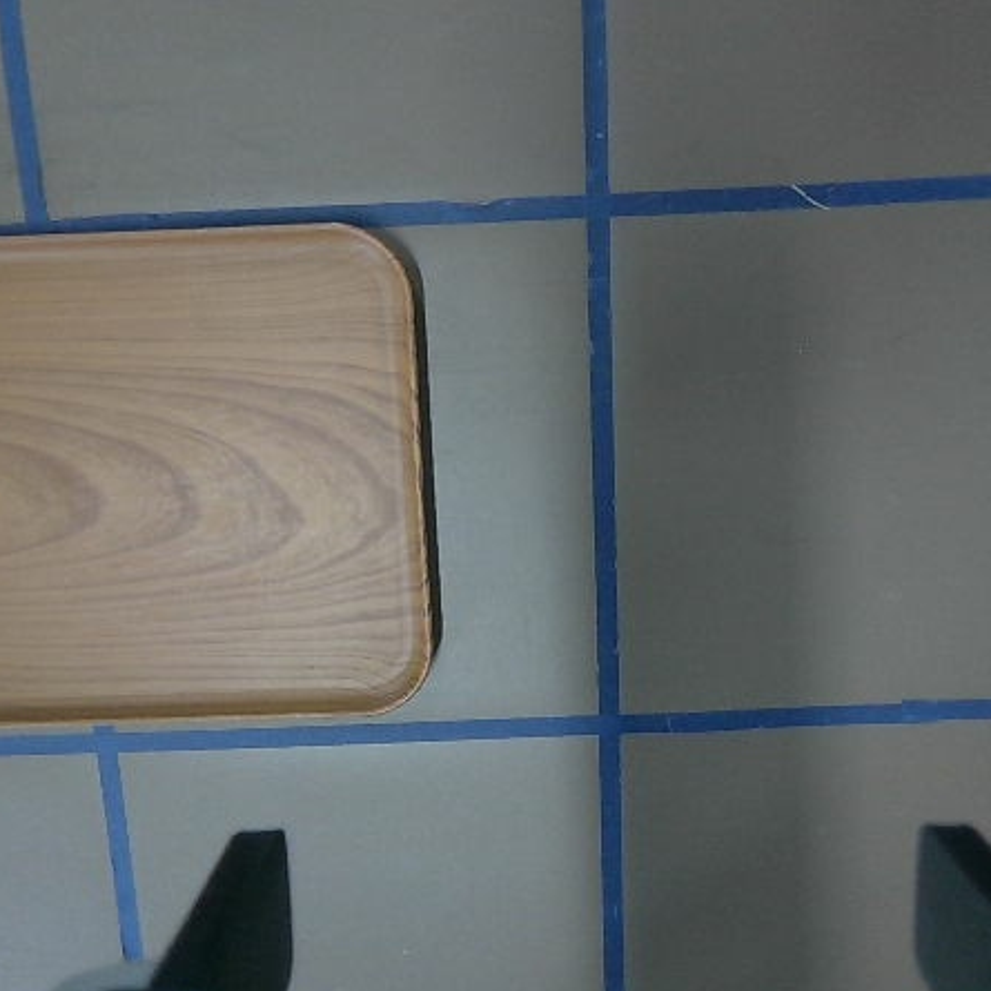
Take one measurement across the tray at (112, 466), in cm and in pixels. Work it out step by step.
Physical span ≈ 22.4 cm
Edges: (102, 234), (116, 715)
Apparent span = √((116 - 102)² + (715 - 234)²) = 481 px
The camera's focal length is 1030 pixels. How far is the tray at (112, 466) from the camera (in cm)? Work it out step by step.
Depth = focal length · physical span / apparent span = 1030 · 22.4 / 481 = 48.0 cm
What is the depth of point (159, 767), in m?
0.502
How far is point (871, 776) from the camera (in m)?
0.500
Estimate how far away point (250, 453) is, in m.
0.468
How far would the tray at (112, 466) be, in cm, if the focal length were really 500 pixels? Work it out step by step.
Depth = focal length · physical span / apparent span = 500 · 22.4 / 481 = 23.3 cm
